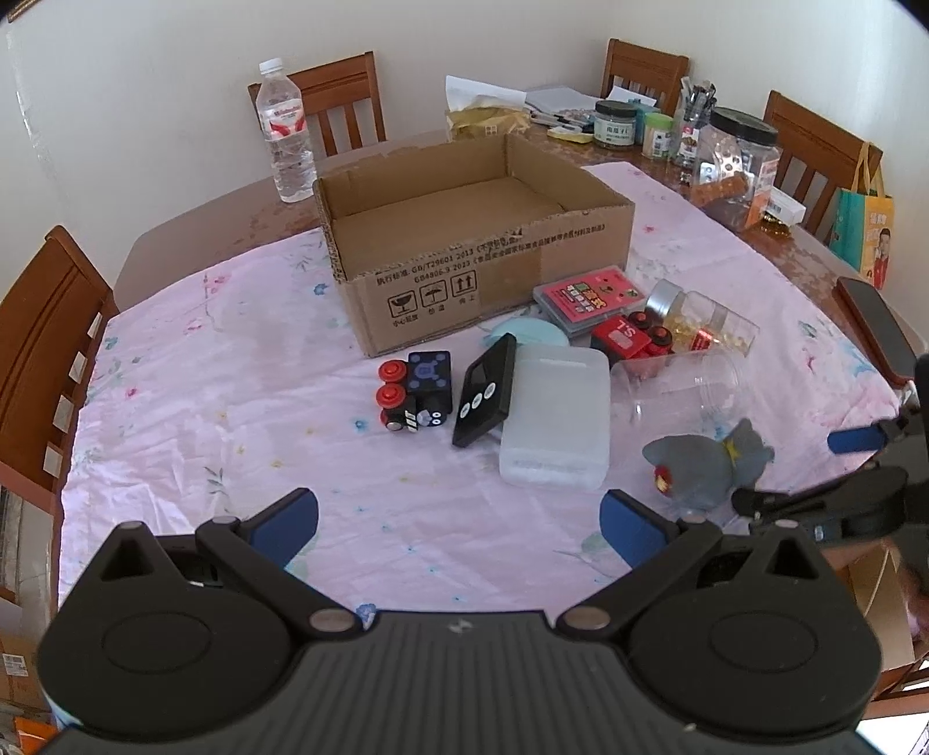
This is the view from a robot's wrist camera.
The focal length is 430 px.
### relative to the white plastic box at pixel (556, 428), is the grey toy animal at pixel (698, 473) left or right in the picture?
Right.

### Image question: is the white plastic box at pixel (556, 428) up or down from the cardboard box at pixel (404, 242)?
Down.

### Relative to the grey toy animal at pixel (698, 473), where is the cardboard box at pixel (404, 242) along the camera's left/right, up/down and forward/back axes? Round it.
0.19 meters left; 0.20 meters up; 0.21 meters forward.

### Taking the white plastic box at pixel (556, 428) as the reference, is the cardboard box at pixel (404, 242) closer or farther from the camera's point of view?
Farther.

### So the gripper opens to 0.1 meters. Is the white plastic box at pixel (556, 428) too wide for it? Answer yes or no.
No.

